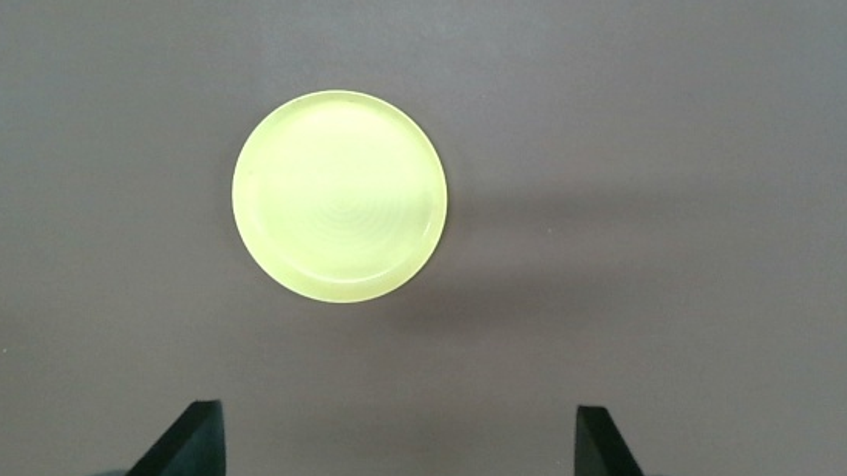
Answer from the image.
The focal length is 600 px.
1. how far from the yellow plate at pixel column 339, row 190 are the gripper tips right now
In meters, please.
0.39 meters
